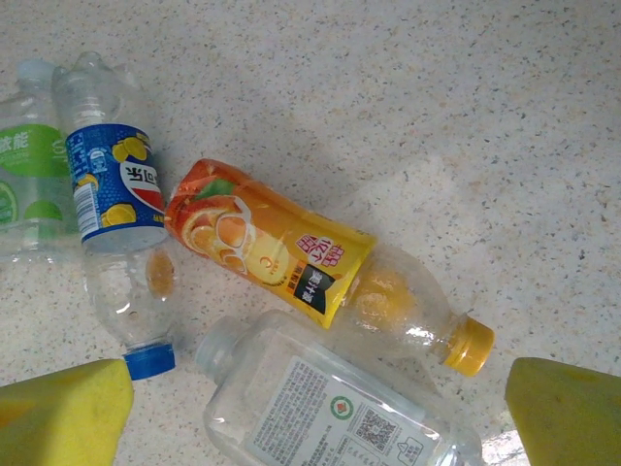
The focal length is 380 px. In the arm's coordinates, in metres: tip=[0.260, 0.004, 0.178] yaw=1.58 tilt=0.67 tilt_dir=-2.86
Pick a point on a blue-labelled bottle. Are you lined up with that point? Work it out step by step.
Blue-labelled bottle: at (116, 195)
Where the gripper would land, going straight down: (362, 339)
Offset right in the image ≈ -0.157 m
Offset up in the image ≈ 0.090 m
Image right, in the arm's axes = (cos(yaw), sin(yaw)) = (cos(1.58), sin(1.58)) = (-0.009, 1.000)
Image up, in the arm's axes = (-sin(yaw), cos(yaw)) = (-1.000, -0.009)
Move = offset right × image right + offset up × image up = -0.157 × (-0.009, 1.000) + 0.090 × (-1.000, -0.009) = (-0.089, -0.158) m
New position = tip + move = (0.260, 0.004) + (-0.089, -0.158) = (0.171, -0.154) m
Length of the move = √((-0.089)² + (-0.158)²) = 0.181 m
Lined up (within 0.02 m)? 0.181 ≥ 0.02, so no
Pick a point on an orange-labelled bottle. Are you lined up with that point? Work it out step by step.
Orange-labelled bottle: at (272, 249)
Where the gripper would land, going straight down: (362, 339)
Offset right in the image ≈ -0.050 m
Offset up in the image ≈ 0.050 m
Image right, in the arm's axes = (cos(yaw), sin(yaw)) = (cos(1.58), sin(1.58)) = (-0.009, 1.000)
Image up, in the arm's axes = (-sin(yaw), cos(yaw)) = (-1.000, -0.009)
Move = offset right × image right + offset up × image up = -0.050 × (-0.009, 1.000) + 0.050 × (-1.000, -0.009) = (-0.050, -0.050) m
New position = tip + move = (0.260, 0.004) + (-0.050, -0.050) = (0.210, -0.046) m
Length of the move = √((-0.050)² + (-0.050)²) = 0.071 m
Lined up (within 0.02 m)? 0.071 ≥ 0.02, so no
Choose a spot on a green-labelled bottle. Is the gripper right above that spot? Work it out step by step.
Green-labelled bottle: at (29, 165)
Where the gripper would land, going straight down: (362, 339)
Offset right in the image ≈ -0.233 m
Offset up in the image ≈ 0.118 m
Image right, in the arm's axes = (cos(yaw), sin(yaw)) = (cos(1.58), sin(1.58)) = (-0.009, 1.000)
Image up, in the arm's axes = (-sin(yaw), cos(yaw)) = (-1.000, -0.009)
Move = offset right × image right + offset up × image up = -0.233 × (-0.009, 1.000) + 0.118 × (-1.000, -0.009) = (-0.116, -0.234) m
New position = tip + move = (0.260, 0.004) + (-0.116, -0.234) = (0.144, -0.230) m
Length of the move = √((-0.116)² + (-0.234)²) = 0.261 m
Lined up (within 0.02 m)? 0.261 ≥ 0.02, so no
